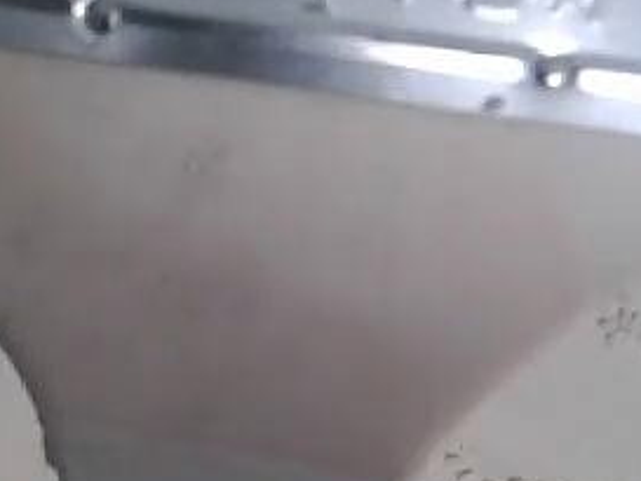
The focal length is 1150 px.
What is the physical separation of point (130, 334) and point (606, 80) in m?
0.043

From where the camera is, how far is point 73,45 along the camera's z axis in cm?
9.0

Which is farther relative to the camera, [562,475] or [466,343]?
[562,475]

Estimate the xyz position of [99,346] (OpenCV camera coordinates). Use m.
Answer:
(-0.018, 0.009, 0.093)

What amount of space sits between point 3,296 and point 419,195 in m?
0.034

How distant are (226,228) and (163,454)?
2.0cm

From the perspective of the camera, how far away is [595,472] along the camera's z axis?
0.331 metres

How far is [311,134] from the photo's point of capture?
9.2cm

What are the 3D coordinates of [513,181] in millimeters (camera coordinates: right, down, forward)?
(15, -5, 94)

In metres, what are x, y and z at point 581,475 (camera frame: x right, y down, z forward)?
(0.073, 0.066, 0.331)

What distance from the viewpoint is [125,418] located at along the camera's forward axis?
9.4 cm

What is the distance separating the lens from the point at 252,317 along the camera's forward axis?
94mm

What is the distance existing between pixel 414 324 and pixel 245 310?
1.4cm

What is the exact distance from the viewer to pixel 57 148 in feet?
0.297

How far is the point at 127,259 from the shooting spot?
0.092m

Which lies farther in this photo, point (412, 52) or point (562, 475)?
point (562, 475)

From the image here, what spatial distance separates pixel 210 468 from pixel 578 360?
25.7 centimetres

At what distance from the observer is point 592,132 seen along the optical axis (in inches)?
3.71

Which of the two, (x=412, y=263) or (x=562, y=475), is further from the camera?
(x=562, y=475)

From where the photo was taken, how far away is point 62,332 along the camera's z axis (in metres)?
0.093
